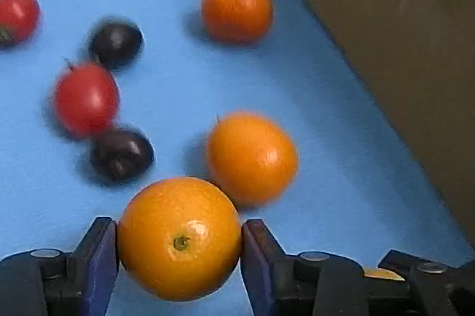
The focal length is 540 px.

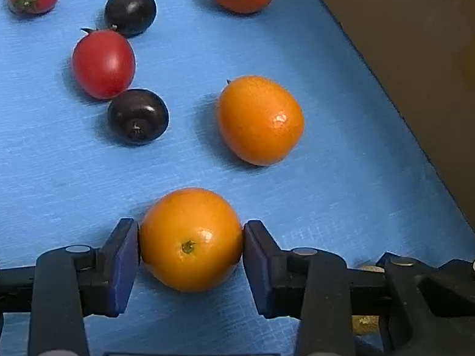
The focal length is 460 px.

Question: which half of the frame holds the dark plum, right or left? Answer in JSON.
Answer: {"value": "left"}

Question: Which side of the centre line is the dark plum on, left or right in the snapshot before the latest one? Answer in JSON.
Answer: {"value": "left"}

